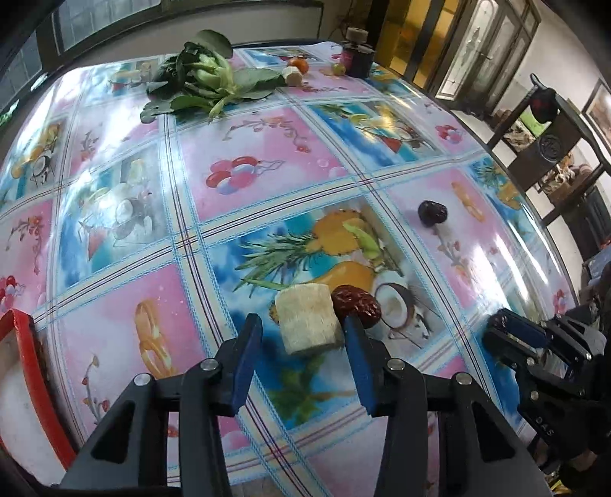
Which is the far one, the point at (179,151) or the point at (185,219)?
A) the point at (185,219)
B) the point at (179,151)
B
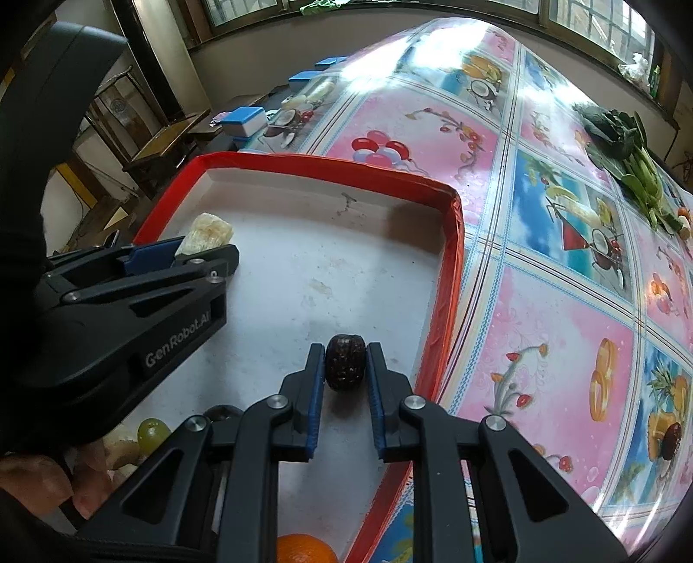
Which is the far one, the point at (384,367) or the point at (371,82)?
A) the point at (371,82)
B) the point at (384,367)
A
